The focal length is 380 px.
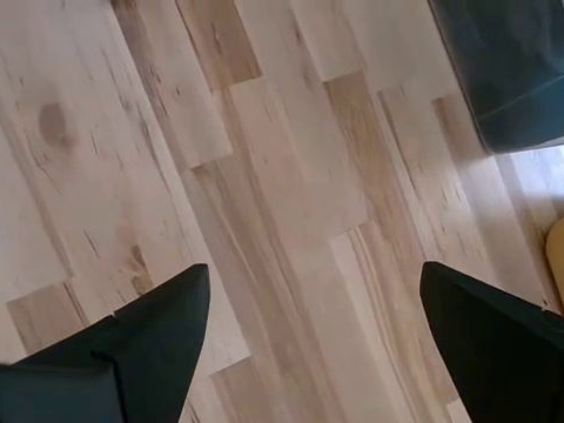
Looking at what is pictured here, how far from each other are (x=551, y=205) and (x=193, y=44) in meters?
0.355

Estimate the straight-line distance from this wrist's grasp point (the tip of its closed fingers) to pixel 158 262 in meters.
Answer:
0.193

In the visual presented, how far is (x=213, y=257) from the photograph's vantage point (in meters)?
0.282

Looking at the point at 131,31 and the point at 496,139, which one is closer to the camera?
the point at 131,31

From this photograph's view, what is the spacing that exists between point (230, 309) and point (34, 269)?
135 millimetres

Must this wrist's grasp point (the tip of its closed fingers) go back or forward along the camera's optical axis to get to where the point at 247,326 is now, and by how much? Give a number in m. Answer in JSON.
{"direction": "forward", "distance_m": 0.176}

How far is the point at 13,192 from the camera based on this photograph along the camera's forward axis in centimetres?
25.4

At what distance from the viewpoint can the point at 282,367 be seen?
0.948ft

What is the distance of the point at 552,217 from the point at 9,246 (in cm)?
45.2

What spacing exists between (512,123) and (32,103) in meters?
0.361

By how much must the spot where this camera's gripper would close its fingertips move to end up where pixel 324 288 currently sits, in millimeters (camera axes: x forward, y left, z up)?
(192, -22, -42)

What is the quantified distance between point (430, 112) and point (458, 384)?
0.961 feet

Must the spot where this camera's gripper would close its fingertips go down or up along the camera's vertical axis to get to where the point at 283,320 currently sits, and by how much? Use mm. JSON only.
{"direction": "down", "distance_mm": 64}

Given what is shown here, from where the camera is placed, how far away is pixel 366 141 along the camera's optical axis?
318 millimetres

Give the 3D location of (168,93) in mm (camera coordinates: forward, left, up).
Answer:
(283, 84, 87)

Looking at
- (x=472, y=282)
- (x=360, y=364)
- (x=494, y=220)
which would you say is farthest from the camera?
(x=494, y=220)

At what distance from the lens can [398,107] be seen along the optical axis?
32.8 centimetres

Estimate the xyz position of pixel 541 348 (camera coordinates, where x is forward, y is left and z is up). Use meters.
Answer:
(0.063, -0.044, -0.023)

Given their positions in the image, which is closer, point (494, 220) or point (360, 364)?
point (360, 364)

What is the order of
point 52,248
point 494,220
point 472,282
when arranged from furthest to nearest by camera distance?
point 494,220 → point 52,248 → point 472,282

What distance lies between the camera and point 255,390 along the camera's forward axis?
0.928 ft

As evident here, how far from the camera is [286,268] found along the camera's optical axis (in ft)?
0.967

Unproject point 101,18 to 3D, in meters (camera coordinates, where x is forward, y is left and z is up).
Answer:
(0.275, 0.130, 0.140)

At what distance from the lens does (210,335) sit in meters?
0.278

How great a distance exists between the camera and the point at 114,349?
6.0 centimetres

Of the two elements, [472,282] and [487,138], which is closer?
[472,282]

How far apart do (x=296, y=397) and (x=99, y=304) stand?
0.160 meters
